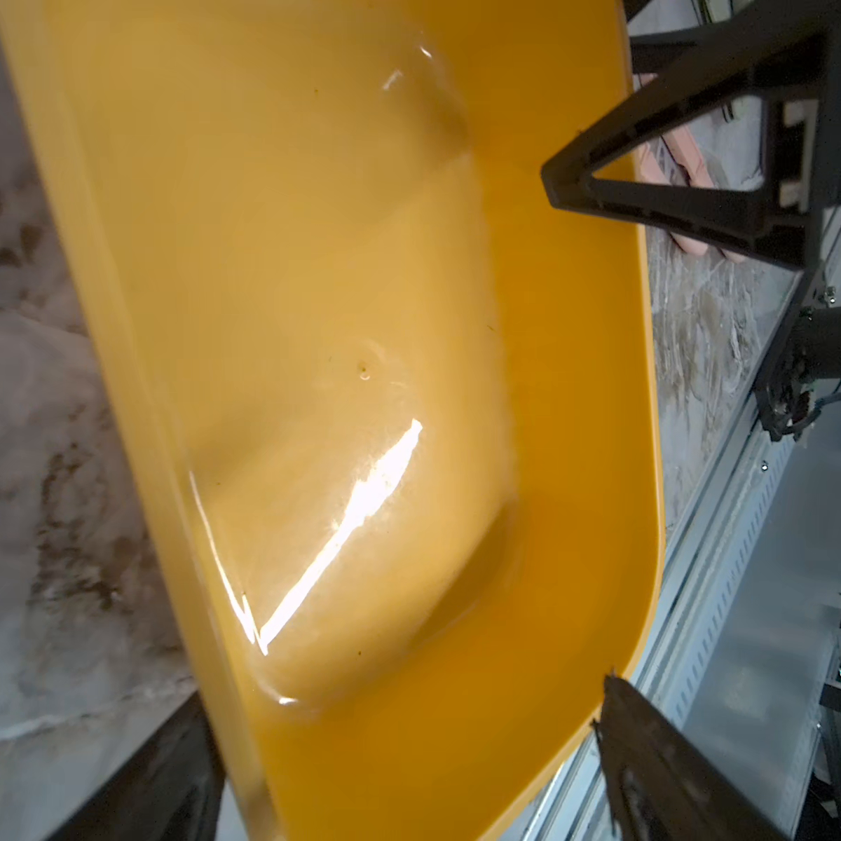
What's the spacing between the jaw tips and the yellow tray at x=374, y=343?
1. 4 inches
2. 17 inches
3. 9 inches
1.
